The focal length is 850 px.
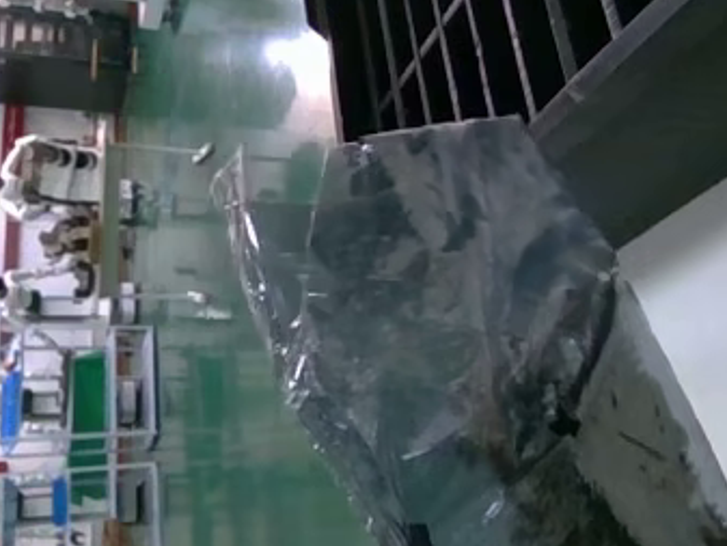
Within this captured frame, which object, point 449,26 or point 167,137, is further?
point 167,137

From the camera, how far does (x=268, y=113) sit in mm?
4152

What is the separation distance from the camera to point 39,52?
23.427ft

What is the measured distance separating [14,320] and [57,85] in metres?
2.182

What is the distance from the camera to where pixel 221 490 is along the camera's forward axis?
16.039 ft

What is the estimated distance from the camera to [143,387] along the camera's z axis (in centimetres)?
665.3

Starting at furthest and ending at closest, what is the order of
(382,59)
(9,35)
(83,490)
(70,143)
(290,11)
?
(9,35) → (83,490) → (70,143) → (290,11) → (382,59)

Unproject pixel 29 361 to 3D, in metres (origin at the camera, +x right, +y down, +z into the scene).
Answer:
(-2.556, 0.674, 6.516)

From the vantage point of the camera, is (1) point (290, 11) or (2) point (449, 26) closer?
(2) point (449, 26)

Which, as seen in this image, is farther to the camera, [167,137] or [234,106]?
[167,137]

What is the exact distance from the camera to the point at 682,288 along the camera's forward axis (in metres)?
0.539

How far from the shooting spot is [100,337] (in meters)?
6.785

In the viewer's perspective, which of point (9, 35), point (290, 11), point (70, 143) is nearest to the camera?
point (290, 11)

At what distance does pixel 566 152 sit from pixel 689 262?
0.466ft

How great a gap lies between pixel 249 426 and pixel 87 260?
4.411 feet

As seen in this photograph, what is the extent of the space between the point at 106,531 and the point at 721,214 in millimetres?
6487

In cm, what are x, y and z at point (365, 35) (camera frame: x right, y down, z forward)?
(0.2, -19.9, 70.3)

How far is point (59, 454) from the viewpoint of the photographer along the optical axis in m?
6.396

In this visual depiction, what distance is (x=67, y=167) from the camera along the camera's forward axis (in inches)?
182.10

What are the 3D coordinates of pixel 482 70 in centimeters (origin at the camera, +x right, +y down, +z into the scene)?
(7.6, -13.0, 53.6)

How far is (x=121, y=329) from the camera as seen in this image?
6.691 meters

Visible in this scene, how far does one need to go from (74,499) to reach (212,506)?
173.2 centimetres

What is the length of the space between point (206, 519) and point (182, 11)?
3574 millimetres
